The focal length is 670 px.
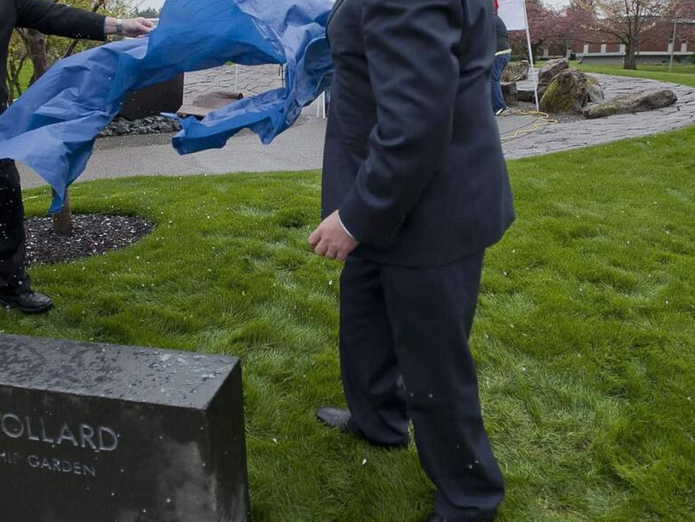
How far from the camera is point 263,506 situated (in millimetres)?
2379

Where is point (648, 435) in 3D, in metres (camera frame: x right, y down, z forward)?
(1.20, 0.69, 2.80)

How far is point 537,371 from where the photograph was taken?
329 centimetres

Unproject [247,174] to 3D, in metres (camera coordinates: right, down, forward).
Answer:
(-1.10, -0.96, 7.22)

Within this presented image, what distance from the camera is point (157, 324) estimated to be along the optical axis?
3.57 m

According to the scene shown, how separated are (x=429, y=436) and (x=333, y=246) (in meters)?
0.72

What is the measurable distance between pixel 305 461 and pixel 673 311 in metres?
2.40

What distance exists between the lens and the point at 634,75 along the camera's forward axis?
62.7ft

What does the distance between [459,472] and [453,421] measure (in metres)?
0.22

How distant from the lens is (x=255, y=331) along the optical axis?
354 centimetres

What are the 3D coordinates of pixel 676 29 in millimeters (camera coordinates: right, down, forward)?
(17429, -12297, 35931)

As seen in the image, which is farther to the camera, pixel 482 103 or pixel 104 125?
pixel 104 125

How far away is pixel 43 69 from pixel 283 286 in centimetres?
245

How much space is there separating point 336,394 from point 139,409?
1.42m

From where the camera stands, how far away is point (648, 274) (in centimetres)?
437

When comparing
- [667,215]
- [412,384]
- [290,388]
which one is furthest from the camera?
[667,215]

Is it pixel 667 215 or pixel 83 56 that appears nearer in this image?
pixel 83 56

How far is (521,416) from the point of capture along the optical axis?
296cm

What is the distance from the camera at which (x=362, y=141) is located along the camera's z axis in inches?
75.5

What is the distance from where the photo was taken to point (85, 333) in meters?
3.49

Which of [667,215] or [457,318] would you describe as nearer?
[457,318]

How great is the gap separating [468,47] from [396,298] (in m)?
0.73

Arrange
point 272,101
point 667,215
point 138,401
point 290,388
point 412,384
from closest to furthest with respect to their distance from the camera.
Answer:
point 138,401
point 412,384
point 272,101
point 290,388
point 667,215
